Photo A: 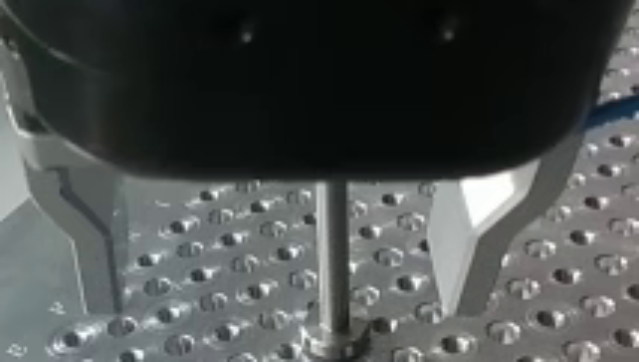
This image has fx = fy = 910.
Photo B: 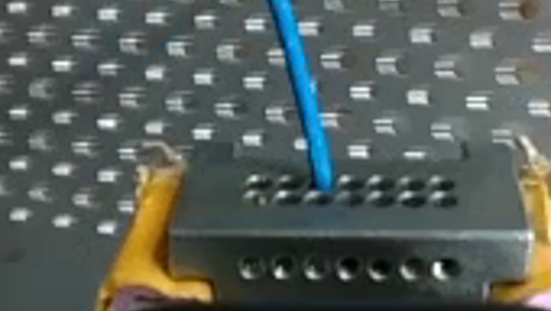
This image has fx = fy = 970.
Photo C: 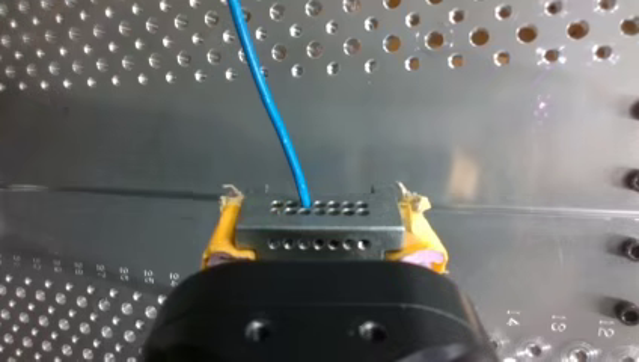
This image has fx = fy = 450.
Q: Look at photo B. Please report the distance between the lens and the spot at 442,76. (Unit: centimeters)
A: ~33.3 cm.
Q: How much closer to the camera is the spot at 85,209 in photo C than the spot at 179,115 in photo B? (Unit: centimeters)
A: 6.4 cm.
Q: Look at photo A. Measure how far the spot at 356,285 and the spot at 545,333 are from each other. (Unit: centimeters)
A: ~5.4 cm.
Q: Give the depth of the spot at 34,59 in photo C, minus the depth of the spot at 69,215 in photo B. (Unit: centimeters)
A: -9.3 cm.
